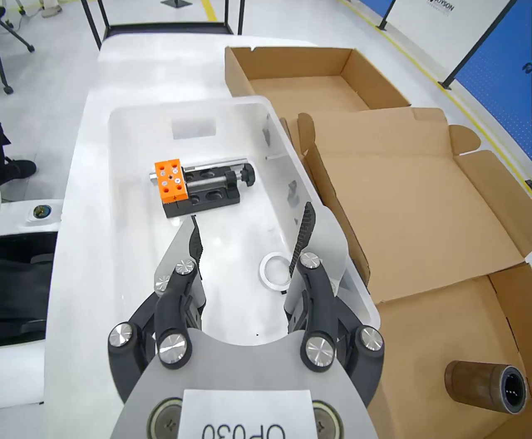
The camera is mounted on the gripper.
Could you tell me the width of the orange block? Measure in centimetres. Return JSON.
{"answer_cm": 3.1}
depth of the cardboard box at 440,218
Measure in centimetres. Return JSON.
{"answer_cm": 26.9}
